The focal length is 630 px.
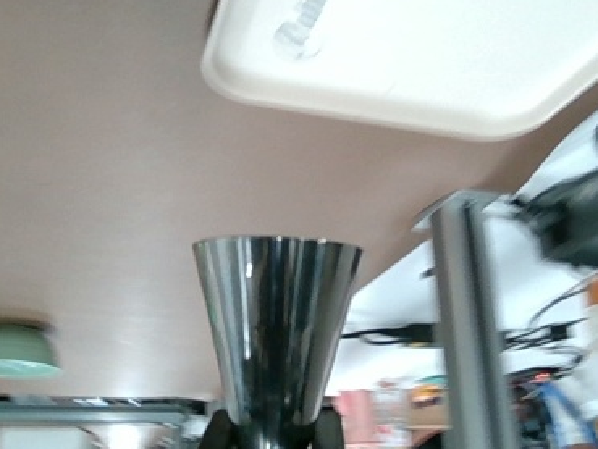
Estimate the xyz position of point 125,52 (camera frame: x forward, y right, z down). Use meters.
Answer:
(0.352, -0.097, -0.096)

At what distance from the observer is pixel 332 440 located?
14.3 cm

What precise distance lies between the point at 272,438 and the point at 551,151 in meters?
0.411

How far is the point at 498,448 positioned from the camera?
0.423 meters

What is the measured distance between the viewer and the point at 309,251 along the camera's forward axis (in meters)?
0.133

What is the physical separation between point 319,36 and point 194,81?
0.085 meters

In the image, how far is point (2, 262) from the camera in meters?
0.662

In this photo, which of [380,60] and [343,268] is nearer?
[343,268]

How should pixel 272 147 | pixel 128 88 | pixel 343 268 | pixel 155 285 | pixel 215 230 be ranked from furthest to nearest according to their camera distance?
pixel 155 285 → pixel 215 230 → pixel 272 147 → pixel 128 88 → pixel 343 268

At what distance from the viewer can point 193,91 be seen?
1.271 ft

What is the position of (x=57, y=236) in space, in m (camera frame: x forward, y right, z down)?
(0.603, -0.231, 0.012)

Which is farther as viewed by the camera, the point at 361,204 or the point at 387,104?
the point at 361,204

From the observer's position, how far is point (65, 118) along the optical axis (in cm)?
41.2

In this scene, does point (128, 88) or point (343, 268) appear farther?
point (128, 88)

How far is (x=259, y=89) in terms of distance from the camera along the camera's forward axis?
0.376 metres

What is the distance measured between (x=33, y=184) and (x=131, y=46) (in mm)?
205

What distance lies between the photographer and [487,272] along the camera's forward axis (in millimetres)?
505

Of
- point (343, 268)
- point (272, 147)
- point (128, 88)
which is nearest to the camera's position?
point (343, 268)

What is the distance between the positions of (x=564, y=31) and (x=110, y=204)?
1.225 ft

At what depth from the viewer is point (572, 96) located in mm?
377

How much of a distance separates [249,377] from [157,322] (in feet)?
2.632

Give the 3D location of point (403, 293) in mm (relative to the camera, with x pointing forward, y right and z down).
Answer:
(822, 138, 91)
